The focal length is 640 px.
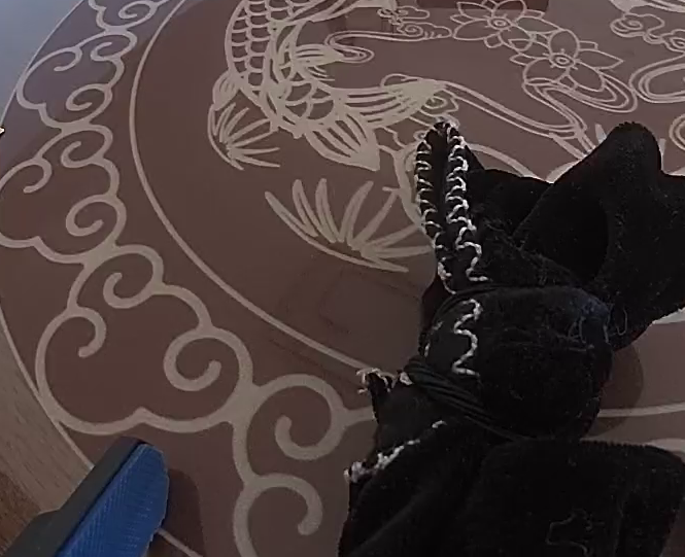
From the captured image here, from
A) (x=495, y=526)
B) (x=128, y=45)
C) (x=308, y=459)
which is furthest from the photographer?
(x=128, y=45)

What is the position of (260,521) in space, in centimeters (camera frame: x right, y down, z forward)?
(-1.7, 4.6, 11.4)

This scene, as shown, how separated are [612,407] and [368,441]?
49 mm

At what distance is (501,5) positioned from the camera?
7.96 inches

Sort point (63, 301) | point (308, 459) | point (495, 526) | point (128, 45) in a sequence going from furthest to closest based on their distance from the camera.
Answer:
point (128, 45)
point (63, 301)
point (308, 459)
point (495, 526)

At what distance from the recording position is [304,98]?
7.16 inches

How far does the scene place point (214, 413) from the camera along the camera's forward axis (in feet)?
0.420

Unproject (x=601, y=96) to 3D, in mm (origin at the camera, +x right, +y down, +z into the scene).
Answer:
(75, -54, 170)

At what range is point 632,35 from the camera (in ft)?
0.613

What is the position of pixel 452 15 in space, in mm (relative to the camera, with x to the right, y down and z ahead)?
(36, -89, 200)

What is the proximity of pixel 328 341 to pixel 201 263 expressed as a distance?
0.039 meters

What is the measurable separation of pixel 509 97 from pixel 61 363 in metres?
0.139

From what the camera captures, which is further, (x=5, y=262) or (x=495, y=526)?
(x=5, y=262)

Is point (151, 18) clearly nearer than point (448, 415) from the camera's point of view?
No

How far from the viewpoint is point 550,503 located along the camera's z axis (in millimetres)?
66

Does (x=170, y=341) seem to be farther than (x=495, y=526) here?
Yes

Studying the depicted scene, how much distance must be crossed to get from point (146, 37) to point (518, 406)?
0.195 meters

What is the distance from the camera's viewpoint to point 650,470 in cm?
6.9

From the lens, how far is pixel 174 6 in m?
0.224

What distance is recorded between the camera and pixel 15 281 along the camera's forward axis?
15.6cm

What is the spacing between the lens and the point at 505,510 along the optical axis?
0.217 feet

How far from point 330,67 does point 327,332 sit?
0.093 metres

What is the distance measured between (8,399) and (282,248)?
3.05 inches
